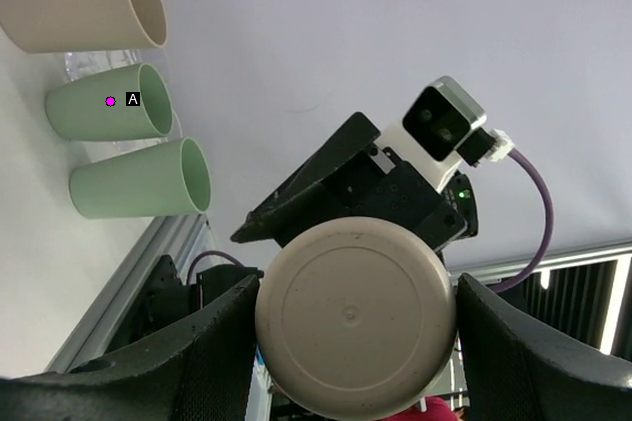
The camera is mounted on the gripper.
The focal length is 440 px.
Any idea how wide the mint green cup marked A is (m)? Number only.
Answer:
0.071
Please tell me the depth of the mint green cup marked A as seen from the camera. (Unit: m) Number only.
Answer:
0.431
